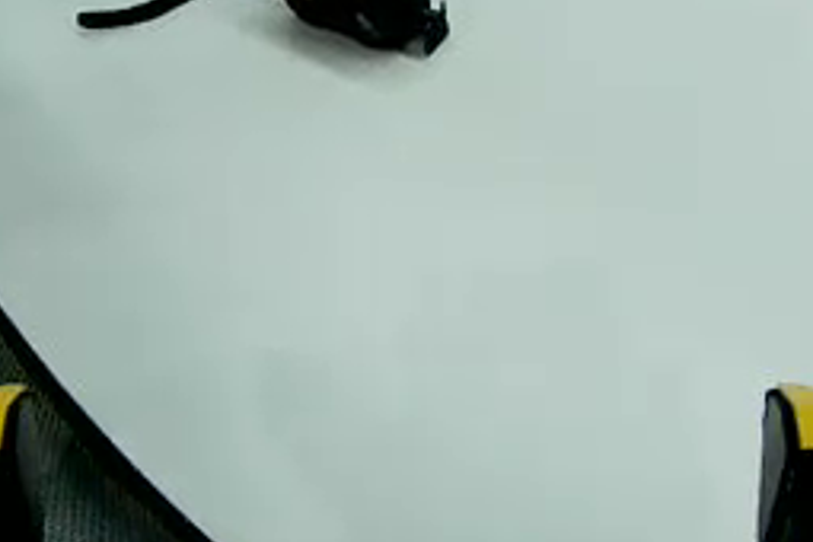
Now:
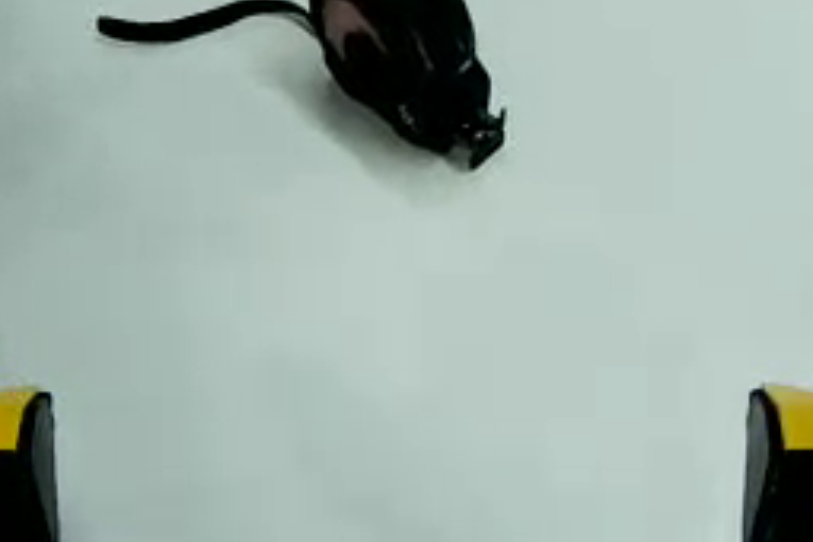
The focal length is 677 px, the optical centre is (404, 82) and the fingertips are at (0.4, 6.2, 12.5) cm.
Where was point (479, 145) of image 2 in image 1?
[430, 34]
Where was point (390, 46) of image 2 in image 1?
out of view
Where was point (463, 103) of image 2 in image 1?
[410, 5]
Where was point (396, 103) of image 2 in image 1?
[355, 14]
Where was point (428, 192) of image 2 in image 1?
[393, 81]
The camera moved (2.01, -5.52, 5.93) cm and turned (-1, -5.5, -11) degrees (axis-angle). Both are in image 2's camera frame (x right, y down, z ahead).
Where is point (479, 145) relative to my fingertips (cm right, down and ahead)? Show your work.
Match in image 1: (430, 34)
Lens distortion: small
With the camera's turn undone = (430, 34) rotated by (1, 5.5, 11) degrees = (505, 34)
Parallax in y = 34 − 145 = -111 px
Pixels from centre = 34 − 82 = -48 px
Depth = (focal length × move down − pixels from centre × move ahead) ÷ parallax = (677 × (-5.52) − (-48) × 5.93) ÷ (-111) = (-3737.04 − (-284.64)) ÷ (-111) = -3452.4 ÷ (-111) = 31.1 cm
Right of the camera = (x − centre x) × depth ÷ focal length = (479 − 404) × 31.1 ÷ 677 = 3.4 cm
Down from the camera = (y − centre y) × depth ÷ focal length = (145 − 82) × 31.1 ÷ 677 = 2.9 cm
From the fingertips = (right, down, depth) − fingertips = (3.4, 2.9, 31.1) − (0.4, 6.2, 12.5) = (3.0, -3.3, 18.6) cm
Between the fingers? no
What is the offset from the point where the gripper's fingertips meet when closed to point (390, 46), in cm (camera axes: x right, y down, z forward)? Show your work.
Match in image 1: out of view, so can't triangulate
Depth by eye ≈ 29.3 cm
Right of the camera = (x − centre x) × depth ÷ focal length = (390 − 404) × 29.3 ÷ 677 = -0.6 cm
Down from the camera = (y − centre y) × depth ÷ focal length = (46 − 82) × 29.3 ÷ 677 = -1.6 cm
From the fingertips = (right, down, depth) − fingertips = (-0.6, -1.6, 29.3) − (0.4, 6.2, 12.5) = (-1.0, -7.8, 16.8) cm
Between the fingers? no
